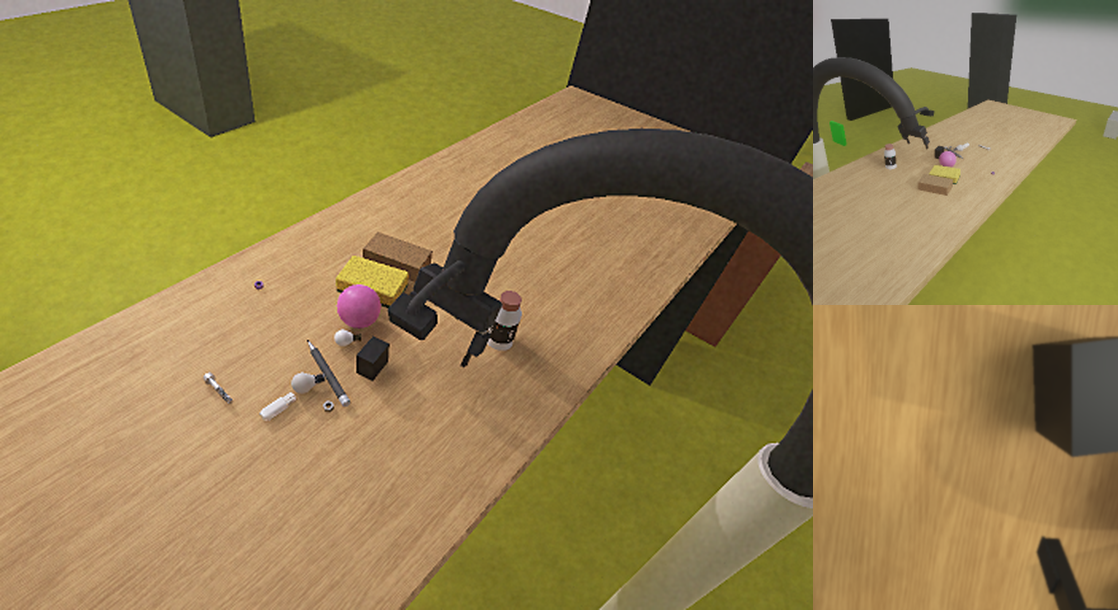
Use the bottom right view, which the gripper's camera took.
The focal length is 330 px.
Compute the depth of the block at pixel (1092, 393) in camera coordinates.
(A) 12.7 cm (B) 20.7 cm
(A)
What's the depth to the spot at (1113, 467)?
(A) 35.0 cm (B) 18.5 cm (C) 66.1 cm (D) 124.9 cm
(B)
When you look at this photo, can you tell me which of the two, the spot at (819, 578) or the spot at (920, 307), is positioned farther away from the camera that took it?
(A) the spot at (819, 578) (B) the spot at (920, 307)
(A)
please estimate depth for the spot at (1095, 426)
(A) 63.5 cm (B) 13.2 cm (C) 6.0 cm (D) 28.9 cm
(B)
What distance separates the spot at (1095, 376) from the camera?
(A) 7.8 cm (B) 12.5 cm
(B)
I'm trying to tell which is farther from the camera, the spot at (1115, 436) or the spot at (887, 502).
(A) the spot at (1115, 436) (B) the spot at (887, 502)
(B)
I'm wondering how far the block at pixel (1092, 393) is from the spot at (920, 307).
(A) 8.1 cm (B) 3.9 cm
(A)
